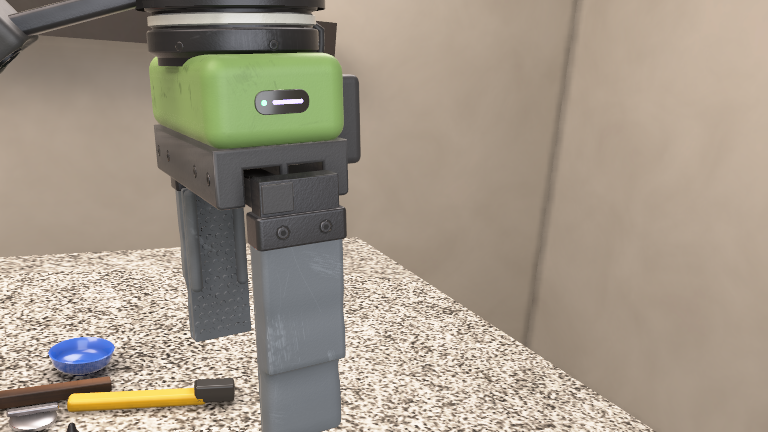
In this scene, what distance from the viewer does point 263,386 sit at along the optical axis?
0.24 metres

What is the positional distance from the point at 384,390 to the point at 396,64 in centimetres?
157.5

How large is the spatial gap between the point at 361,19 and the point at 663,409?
1.68m

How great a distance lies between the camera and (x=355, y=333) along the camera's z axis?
1.27 meters

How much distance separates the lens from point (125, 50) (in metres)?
2.02

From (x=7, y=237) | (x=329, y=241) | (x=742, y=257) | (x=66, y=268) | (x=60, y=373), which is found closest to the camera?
(x=329, y=241)

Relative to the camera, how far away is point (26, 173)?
78.11 inches

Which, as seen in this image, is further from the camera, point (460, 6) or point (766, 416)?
point (460, 6)

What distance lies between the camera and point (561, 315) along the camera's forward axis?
286.6 cm

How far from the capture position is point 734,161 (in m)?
2.16

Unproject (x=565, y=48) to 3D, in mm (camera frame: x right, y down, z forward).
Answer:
(710, -655, 2758)

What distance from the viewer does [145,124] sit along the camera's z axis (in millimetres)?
2099

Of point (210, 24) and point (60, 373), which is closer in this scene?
point (210, 24)

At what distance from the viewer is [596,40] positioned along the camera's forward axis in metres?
2.64

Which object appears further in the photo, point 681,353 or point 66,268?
point 681,353

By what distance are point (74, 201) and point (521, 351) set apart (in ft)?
4.70

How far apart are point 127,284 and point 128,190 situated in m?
0.80

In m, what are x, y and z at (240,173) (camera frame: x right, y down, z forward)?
(-0.047, -0.014, 0.232)

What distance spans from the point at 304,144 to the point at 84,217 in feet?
6.68

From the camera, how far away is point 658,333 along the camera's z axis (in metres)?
2.44

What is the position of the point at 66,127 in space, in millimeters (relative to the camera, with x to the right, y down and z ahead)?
(-902, -251, 2001)

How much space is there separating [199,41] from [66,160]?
1.98 metres

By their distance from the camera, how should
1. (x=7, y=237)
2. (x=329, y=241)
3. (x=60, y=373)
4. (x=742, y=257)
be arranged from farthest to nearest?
(x=742, y=257) → (x=7, y=237) → (x=60, y=373) → (x=329, y=241)
